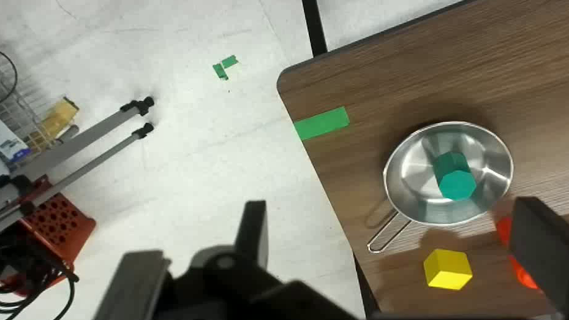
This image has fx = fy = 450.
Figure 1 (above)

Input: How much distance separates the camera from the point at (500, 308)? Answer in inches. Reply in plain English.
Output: About 24.2 inches.
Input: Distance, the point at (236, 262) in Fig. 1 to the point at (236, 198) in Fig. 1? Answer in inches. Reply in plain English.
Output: approx 53.4 inches
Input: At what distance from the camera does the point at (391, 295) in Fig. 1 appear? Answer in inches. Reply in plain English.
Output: I'd estimate 24.7 inches.
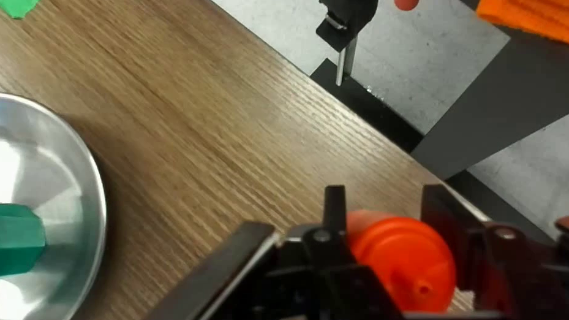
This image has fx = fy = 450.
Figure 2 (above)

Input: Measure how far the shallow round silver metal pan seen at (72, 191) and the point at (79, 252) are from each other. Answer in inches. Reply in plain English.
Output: Best guess: 1.3 inches.
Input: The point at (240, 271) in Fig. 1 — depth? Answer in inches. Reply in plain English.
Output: Somewhere near 4.4 inches.
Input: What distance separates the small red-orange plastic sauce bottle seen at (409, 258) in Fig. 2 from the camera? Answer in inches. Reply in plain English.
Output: It's roughly 5.2 inches from the lens.
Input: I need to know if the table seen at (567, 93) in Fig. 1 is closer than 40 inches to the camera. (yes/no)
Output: Yes
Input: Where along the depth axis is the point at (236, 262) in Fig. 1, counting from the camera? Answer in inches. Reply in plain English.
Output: The point at (236, 262) in Fig. 1 sits about 4.5 inches away.
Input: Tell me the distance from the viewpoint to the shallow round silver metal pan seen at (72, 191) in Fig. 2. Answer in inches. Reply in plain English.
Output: 10.0 inches.
